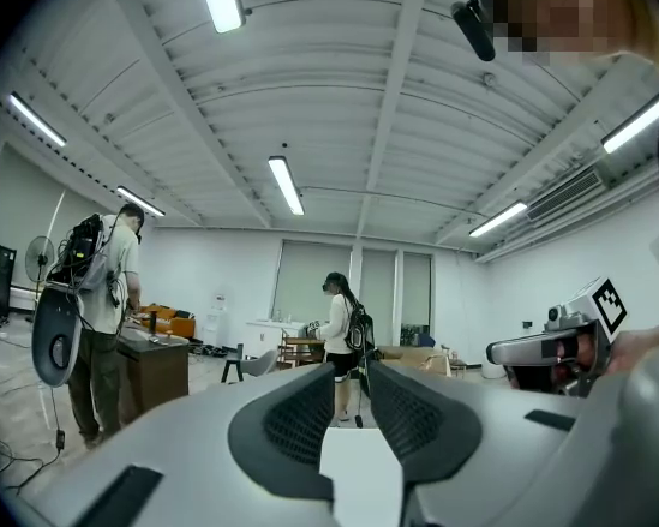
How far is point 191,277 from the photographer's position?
12.726ft

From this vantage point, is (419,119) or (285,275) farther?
(285,275)

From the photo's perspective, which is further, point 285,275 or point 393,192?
point 285,275

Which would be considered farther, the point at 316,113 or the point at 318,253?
the point at 318,253

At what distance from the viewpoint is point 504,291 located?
9.475ft

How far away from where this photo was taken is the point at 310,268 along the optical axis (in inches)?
156.12

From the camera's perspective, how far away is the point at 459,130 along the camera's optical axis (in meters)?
1.328

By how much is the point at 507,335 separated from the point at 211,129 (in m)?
6.016

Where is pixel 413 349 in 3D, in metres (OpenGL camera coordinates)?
(1.323, -1.387, -2.523)

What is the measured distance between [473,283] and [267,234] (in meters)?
4.985

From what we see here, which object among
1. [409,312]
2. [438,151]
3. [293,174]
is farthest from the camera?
[409,312]

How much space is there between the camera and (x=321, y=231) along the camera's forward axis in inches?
150.92

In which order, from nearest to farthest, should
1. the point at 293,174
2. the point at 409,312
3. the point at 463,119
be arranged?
the point at 463,119 < the point at 293,174 < the point at 409,312

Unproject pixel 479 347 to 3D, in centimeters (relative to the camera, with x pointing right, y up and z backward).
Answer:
(337.7, -191.3, -306.8)

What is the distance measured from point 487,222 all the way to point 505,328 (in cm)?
243.3

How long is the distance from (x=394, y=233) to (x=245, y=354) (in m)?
3.831

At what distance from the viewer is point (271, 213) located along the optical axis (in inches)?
145.31

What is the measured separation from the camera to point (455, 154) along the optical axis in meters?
1.621

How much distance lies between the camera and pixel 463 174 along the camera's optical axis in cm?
185.8

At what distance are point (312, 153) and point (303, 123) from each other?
0.430 meters

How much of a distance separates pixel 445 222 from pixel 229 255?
4677mm

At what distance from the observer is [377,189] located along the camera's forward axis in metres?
2.552

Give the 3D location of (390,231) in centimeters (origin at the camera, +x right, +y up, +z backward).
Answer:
(131.6, 71.5, -375.9)
